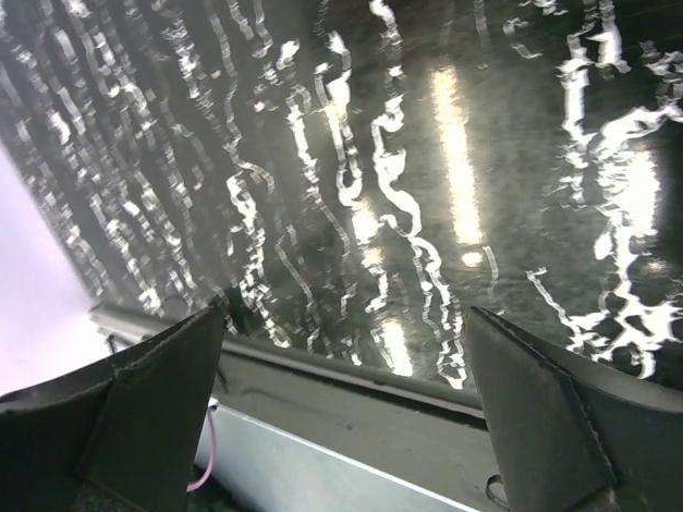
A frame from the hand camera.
> For my depth test, please say which of pixel <668, 318> and pixel <673, 108> is the farther object. Answer in a sentence.
Given pixel <668, 318> and pixel <673, 108>, the farther one from the lens is pixel <668, 318>.
> I'd like the distance from the camera to pixel <433, 55>. Answer in a sentence.
Pixel <433, 55> has a depth from the camera of 9.6 inches.
> Given 6 inches, is pixel <553, 279> nearer the camera than that?
no
> In this picture, how far from the camera is pixel <322, 459>? Answer in a sentence.
The camera sees pixel <322, 459> at a depth of 22.5 inches.
> Of the two, pixel <69, 356> and pixel <558, 62>, which is closest to the camera? Answer in a sentence.
Of pixel <69, 356> and pixel <558, 62>, the shallower in depth is pixel <558, 62>.
> Estimate, in the real 3D scene, the distance from pixel <558, 62> to pixel <668, 318>. Answer in a sentence.
The 3D distance between pixel <558, 62> and pixel <668, 318> comes to 6.2 inches.
> Measure the straight-line distance from pixel <322, 459> to pixel <69, 356>. Answer in a sentence.
The distance from pixel <322, 459> to pixel <69, 356> is 22.8 inches.
